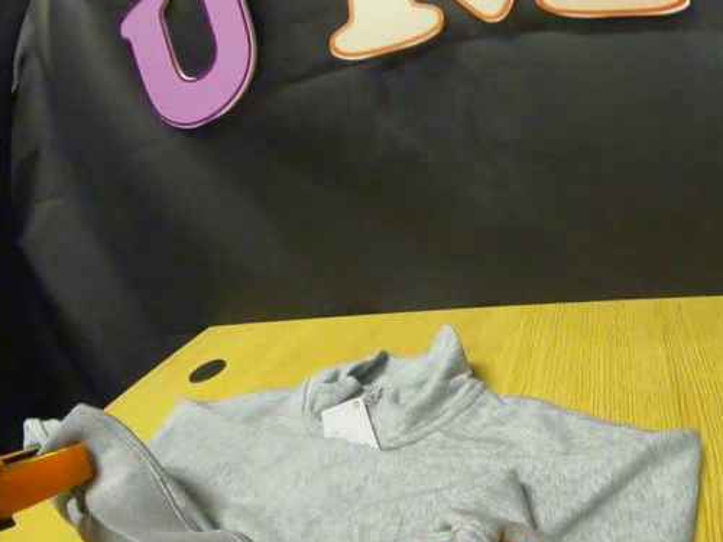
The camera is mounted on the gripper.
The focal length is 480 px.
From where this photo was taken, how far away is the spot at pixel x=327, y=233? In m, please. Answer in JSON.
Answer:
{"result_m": 0.580}
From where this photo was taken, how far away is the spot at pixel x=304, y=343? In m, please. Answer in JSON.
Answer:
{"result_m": 0.588}
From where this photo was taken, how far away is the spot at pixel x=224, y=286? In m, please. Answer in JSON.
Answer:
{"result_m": 0.706}
